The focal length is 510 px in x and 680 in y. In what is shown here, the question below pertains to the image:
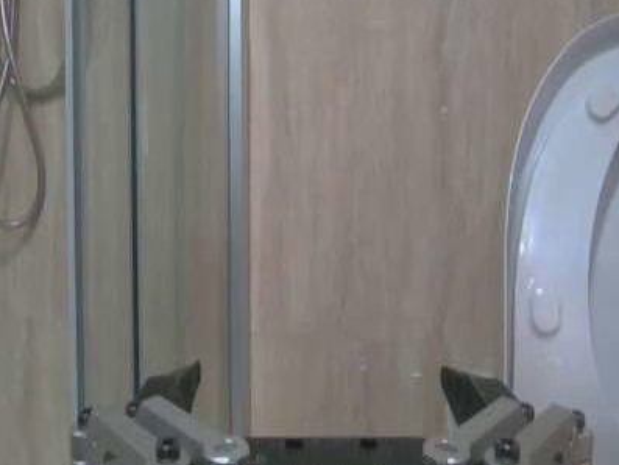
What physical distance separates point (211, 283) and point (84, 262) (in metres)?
0.324

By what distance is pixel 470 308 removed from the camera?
3.007 ft

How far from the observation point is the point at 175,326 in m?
0.768

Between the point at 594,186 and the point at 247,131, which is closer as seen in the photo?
the point at 594,186

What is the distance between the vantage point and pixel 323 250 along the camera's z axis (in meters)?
0.951

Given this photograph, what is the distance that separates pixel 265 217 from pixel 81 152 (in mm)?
412

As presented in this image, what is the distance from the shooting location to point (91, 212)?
605mm

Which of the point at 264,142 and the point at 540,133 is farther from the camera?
the point at 264,142

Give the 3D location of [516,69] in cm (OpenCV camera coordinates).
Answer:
(36.5, -21.6, 89.2)

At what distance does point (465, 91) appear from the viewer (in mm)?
906

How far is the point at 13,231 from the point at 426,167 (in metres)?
0.824

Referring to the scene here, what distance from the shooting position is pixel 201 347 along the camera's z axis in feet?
2.853

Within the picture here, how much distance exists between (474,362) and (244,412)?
17.06 inches

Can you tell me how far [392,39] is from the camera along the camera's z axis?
3.027ft

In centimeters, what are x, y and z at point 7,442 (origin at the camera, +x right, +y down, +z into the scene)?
(-61.7, 32.0, 102.2)

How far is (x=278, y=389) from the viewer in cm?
96.8

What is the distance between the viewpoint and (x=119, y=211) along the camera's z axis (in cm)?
62.6

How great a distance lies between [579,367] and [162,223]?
1.784 ft

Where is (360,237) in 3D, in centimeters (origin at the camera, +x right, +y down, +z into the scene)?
(9.4, 0.7, 94.0)

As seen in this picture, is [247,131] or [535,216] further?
[247,131]

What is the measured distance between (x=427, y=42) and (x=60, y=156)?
2.375 ft
